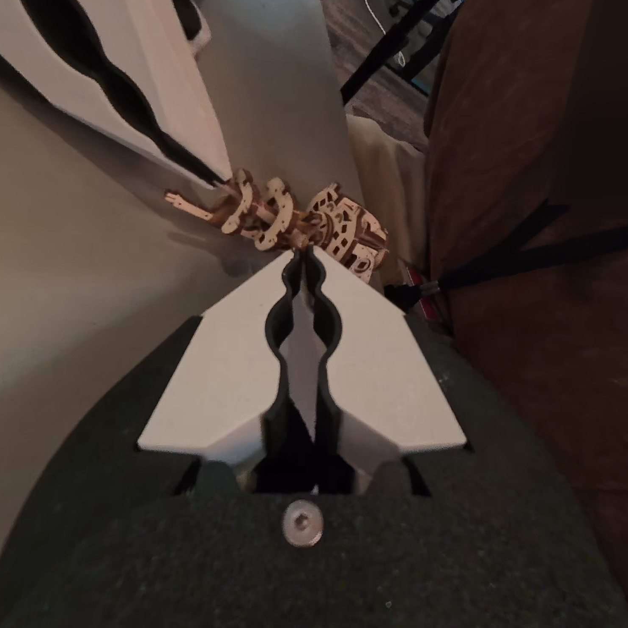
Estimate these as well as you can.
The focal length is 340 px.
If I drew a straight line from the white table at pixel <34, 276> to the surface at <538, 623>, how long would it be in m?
0.147m
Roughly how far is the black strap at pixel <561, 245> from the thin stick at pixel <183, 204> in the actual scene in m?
0.240m
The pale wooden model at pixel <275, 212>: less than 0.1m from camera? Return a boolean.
false
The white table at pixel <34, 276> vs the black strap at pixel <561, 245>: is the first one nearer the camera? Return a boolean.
true
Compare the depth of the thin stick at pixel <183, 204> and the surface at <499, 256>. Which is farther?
the surface at <499, 256>
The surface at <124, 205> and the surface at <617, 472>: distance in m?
0.326m
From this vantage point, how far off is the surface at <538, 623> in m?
0.045m
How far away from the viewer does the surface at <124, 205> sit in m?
0.136m
